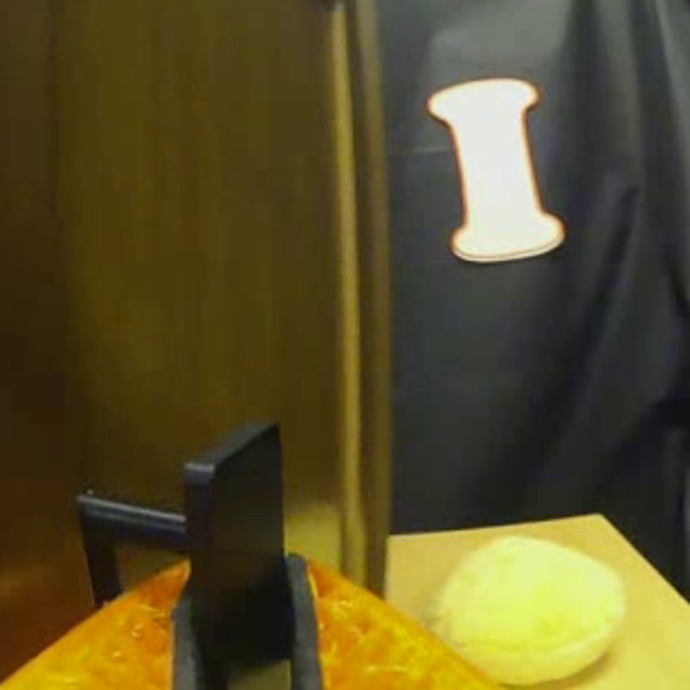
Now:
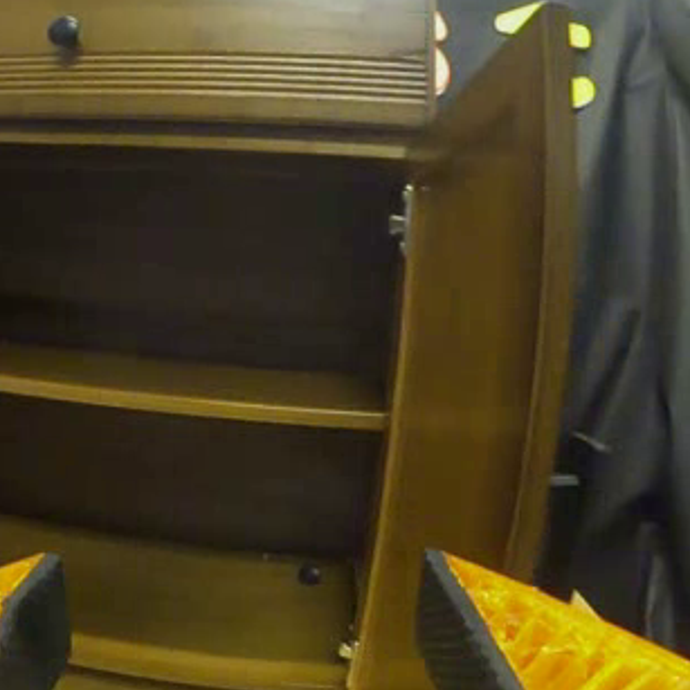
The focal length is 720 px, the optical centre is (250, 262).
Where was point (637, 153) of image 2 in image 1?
[611, 17]
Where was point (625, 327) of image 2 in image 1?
[622, 213]
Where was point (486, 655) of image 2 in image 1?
on the gripper
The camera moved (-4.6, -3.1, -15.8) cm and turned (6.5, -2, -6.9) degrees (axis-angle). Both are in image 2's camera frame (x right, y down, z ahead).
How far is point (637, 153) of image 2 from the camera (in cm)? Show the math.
Match in image 1: (611, 17)
Lens distortion: too large to triangulate
Depth by eye ~ 134.4 cm
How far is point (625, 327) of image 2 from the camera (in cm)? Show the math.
Match in image 1: (622, 213)
Lens distortion: too large to triangulate
Depth by eye ~ 128.7 cm
